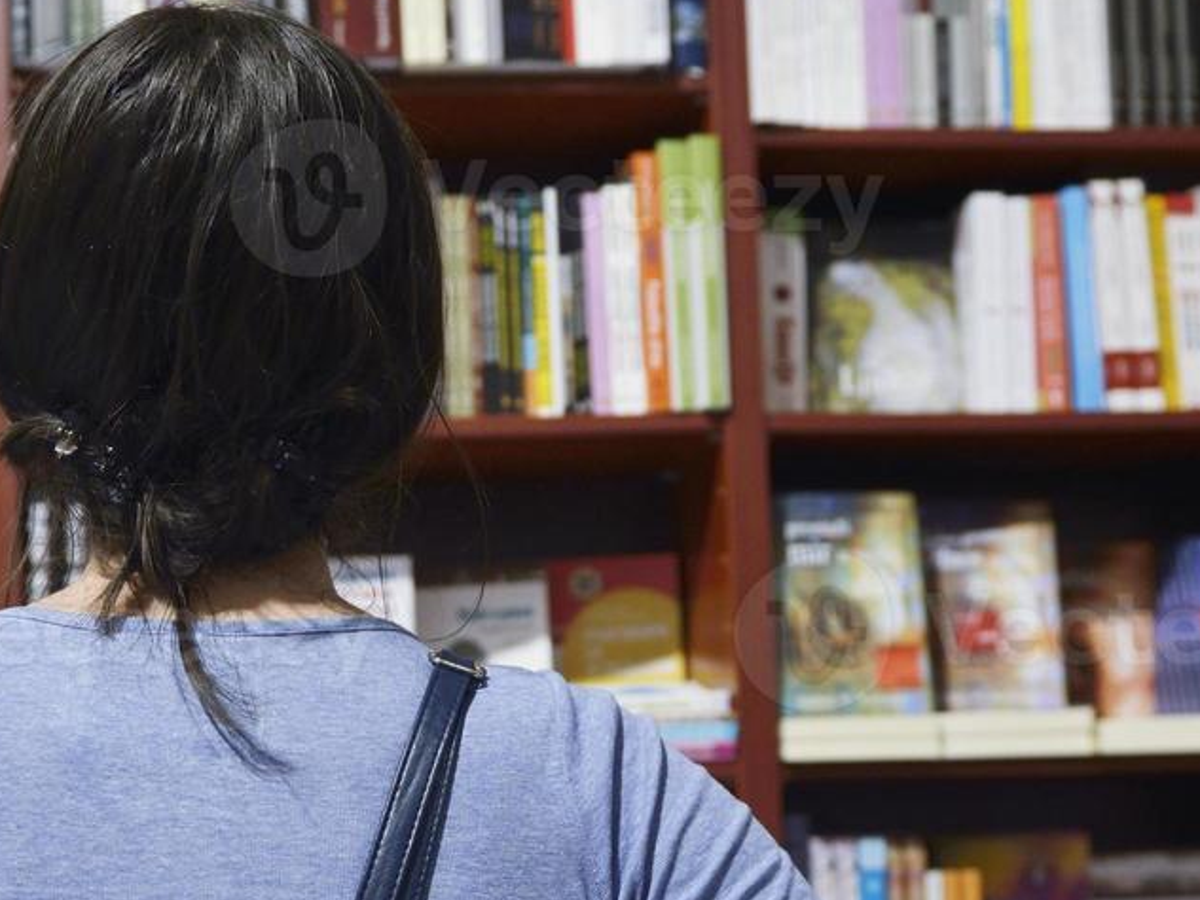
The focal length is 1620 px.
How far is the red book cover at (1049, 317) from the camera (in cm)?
197.5
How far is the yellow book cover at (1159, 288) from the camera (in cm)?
197.8
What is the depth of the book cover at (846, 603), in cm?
195.8
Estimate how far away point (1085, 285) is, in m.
1.975
